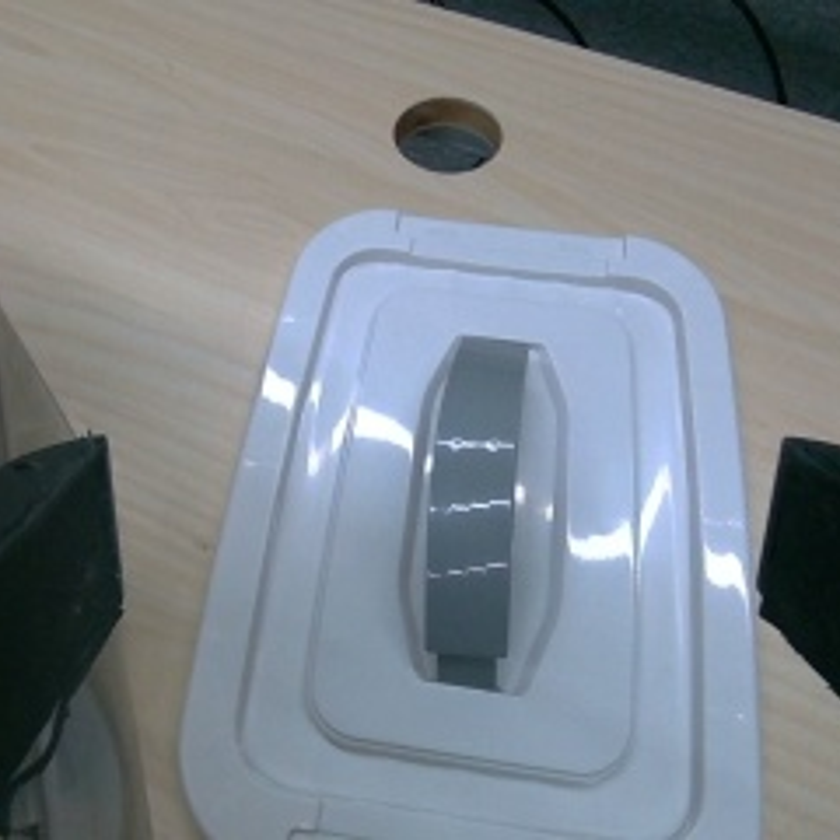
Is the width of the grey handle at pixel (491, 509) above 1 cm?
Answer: yes
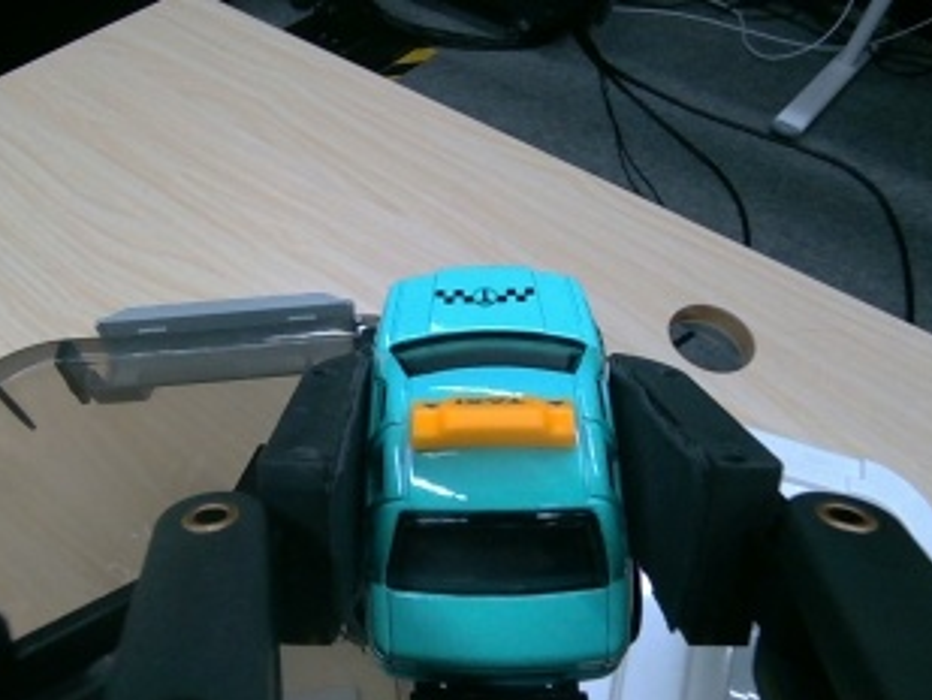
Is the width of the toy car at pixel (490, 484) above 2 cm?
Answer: yes
